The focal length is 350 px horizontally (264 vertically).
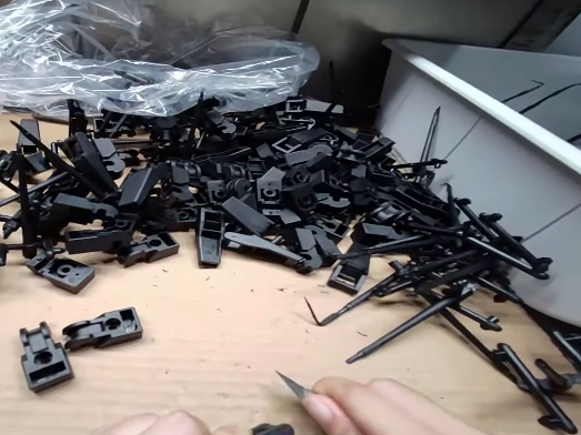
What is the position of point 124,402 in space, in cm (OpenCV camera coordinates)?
(-7.7, 11.6, 15.2)

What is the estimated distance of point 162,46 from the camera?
0.390 metres

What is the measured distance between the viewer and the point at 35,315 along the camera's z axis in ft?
0.551

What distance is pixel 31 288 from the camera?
17.9 cm

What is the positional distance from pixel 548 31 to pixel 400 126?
25.8 cm

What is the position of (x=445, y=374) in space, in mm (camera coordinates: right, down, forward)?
(78, 113, 224)

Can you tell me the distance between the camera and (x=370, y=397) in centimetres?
15.8

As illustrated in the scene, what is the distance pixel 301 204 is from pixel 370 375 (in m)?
0.140

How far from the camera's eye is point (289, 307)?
0.742 feet

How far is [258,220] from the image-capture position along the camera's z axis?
0.247m

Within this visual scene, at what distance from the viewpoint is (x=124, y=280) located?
204 mm

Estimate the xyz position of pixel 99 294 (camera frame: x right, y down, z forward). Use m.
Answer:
(-0.113, 0.062, 0.191)

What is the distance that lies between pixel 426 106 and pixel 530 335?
275mm

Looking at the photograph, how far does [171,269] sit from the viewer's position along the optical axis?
0.726 feet

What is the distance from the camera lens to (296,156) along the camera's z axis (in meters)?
0.308
